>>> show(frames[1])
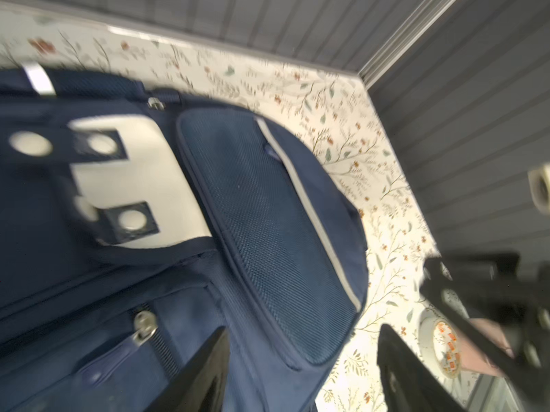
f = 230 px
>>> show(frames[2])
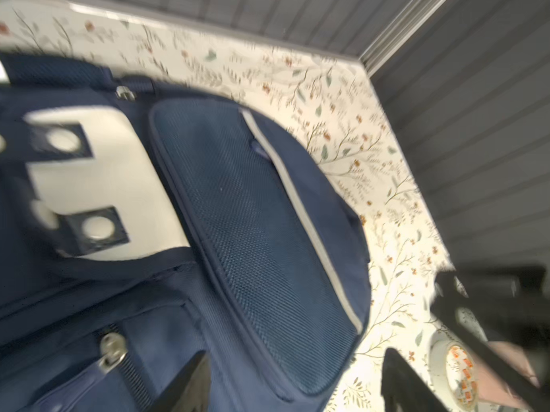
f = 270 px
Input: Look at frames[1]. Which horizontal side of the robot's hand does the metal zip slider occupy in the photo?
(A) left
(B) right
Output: A
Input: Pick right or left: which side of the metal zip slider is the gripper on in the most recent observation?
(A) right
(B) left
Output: A
